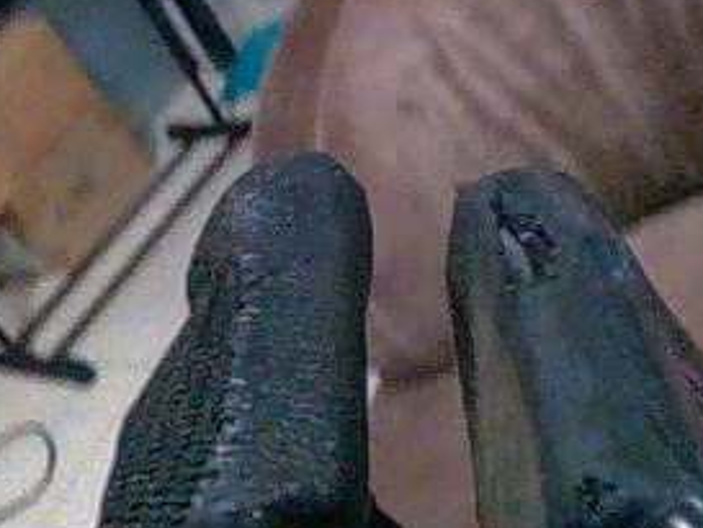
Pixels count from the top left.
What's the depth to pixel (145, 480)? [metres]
Pixel (145, 480) appears at a camera distance of 0.064 metres.
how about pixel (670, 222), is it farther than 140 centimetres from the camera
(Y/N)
N.
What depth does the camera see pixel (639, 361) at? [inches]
Pixel (639, 361) sits 2.7 inches from the camera.
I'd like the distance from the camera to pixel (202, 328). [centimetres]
In camera coordinates, pixel (202, 328) has a depth of 7.4 centimetres.
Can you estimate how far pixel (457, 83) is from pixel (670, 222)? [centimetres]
As the crow flies, pixel (670, 222) to pixel (457, 83) is 21.4 centimetres.
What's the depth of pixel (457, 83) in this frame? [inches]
Looking through the camera, pixel (457, 83) is about 31.2 inches away.
